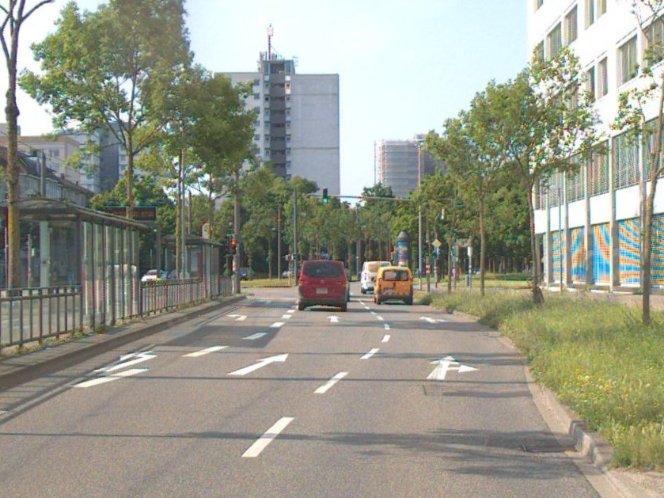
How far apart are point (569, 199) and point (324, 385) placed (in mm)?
51105

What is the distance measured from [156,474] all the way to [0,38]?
50.6ft

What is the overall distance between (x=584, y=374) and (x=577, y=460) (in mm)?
3634

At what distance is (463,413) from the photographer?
46.7 ft

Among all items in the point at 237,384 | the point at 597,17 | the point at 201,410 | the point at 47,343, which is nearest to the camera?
the point at 201,410

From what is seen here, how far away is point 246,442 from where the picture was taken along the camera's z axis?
464 inches

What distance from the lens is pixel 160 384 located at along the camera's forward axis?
672 inches

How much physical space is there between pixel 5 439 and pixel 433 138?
130ft

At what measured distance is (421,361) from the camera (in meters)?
21.5

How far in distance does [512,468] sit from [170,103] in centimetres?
2573

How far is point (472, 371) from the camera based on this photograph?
64.4 ft

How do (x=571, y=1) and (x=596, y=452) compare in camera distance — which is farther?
(x=571, y=1)

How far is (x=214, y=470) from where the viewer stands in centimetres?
1004

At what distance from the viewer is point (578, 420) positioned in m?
12.8

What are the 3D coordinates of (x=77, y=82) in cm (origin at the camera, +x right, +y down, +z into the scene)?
(-710, -443, 3613)

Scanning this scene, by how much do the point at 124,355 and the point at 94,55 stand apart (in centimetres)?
1491

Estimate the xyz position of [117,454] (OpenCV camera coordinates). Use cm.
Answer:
(-180, 164, 1075)

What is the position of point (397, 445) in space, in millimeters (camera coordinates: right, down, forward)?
(598, 1693, 11549)

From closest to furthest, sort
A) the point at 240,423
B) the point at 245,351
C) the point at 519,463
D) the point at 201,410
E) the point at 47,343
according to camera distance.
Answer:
the point at 519,463 → the point at 240,423 → the point at 201,410 → the point at 47,343 → the point at 245,351

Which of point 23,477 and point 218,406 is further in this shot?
point 218,406

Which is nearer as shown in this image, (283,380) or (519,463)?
(519,463)

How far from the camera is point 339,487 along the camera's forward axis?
9266mm

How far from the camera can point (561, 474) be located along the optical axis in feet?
33.5
